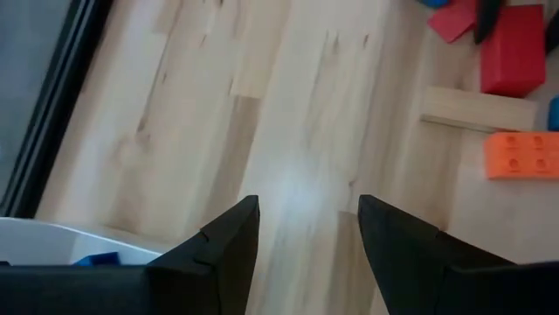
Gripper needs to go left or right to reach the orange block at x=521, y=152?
right
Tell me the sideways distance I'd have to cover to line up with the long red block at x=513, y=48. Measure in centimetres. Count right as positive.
15.7
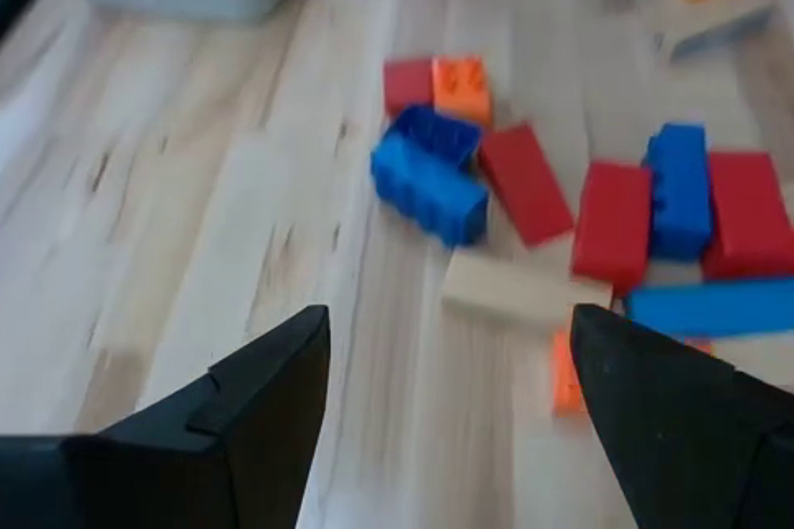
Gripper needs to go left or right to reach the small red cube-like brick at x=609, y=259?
right
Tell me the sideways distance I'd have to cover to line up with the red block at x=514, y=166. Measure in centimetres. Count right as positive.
4.9
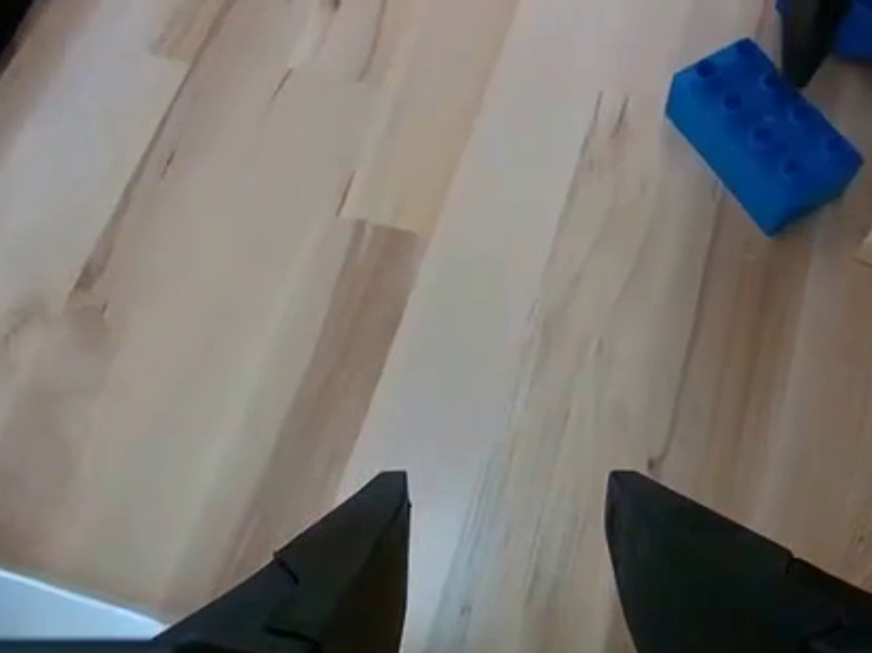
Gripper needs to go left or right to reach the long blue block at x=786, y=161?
right
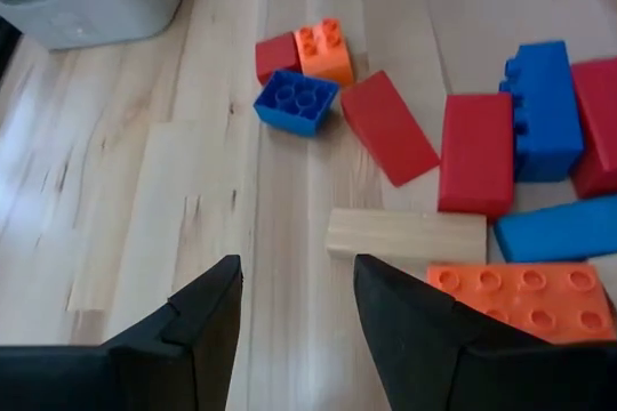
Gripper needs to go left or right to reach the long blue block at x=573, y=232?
right
